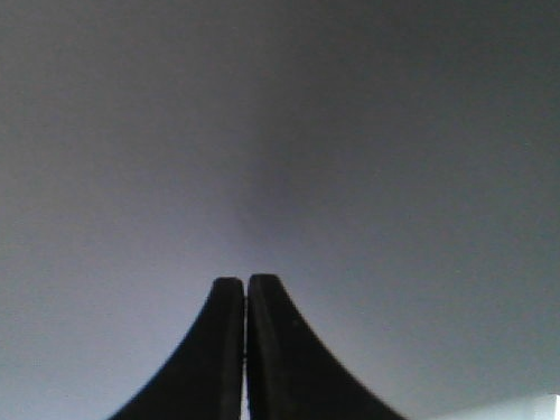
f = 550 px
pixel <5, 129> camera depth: 4.8 inches.
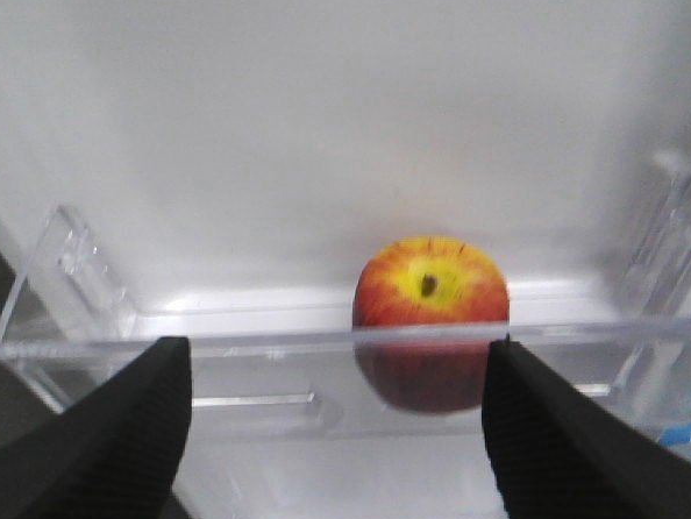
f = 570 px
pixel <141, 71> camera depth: 8.4 inches.
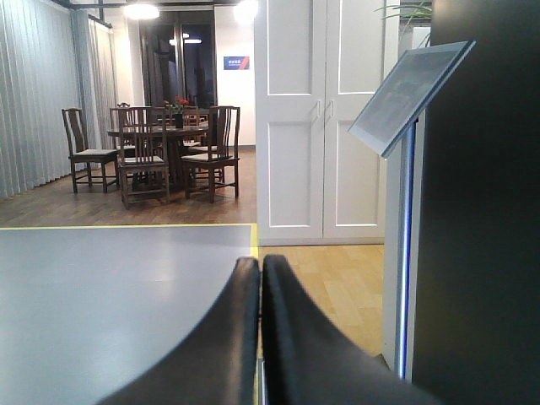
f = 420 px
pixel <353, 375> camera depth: 2.5 inches.
